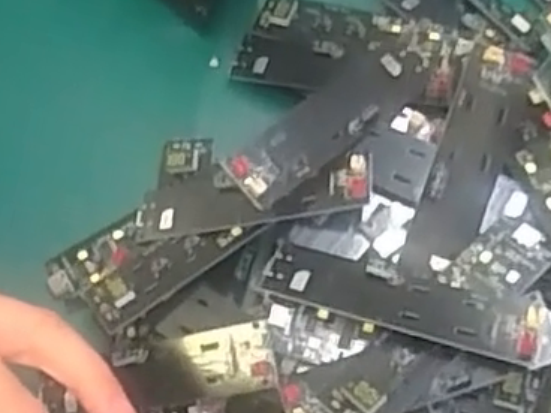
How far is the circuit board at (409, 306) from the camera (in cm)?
31.0
